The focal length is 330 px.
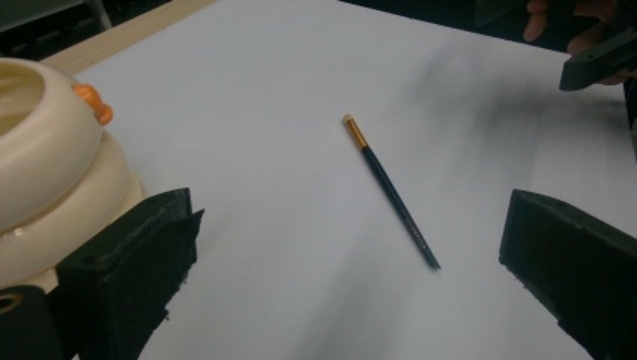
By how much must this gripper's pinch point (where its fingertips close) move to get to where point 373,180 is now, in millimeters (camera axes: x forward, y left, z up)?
(137, -32, 7)

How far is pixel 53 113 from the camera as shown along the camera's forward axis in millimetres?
134

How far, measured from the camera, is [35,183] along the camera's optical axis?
0.13 metres

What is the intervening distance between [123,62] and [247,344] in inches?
12.75

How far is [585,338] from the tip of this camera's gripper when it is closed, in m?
0.07

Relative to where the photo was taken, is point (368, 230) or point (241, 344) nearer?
point (241, 344)

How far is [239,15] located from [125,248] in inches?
17.05

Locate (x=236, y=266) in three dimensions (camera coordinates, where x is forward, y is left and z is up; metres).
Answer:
(0.200, 0.050, -0.053)

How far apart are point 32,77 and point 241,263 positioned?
0.14 metres

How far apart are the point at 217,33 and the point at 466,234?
35.4cm

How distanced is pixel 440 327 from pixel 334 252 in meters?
0.07

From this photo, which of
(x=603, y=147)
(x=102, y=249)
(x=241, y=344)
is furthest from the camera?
(x=603, y=147)

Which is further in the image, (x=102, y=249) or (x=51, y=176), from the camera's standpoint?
(x=51, y=176)

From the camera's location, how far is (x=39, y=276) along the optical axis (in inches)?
5.96

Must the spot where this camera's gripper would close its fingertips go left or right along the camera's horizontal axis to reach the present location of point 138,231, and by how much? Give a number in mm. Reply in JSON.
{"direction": "left", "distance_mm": 46}

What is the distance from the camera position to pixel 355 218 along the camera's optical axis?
22.7 centimetres

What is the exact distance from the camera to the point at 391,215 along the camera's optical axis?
0.23 meters

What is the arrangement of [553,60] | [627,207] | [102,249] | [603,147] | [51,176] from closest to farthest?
[102,249]
[51,176]
[627,207]
[603,147]
[553,60]

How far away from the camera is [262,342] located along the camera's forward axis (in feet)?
0.57

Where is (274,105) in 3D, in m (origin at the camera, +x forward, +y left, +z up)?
(0.305, 0.042, 0.070)

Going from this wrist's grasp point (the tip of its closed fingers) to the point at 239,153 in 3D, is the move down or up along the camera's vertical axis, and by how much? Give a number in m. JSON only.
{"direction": "up", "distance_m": 0.029}

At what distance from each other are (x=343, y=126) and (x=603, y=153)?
0.23 metres

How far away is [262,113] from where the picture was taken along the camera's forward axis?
0.974 ft

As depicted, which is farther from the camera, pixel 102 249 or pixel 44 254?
pixel 44 254

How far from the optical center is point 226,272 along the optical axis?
19.7 centimetres

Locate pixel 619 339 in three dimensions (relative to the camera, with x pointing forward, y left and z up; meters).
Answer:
(0.062, -0.058, -0.031)

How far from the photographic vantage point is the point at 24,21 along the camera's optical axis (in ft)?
4.32
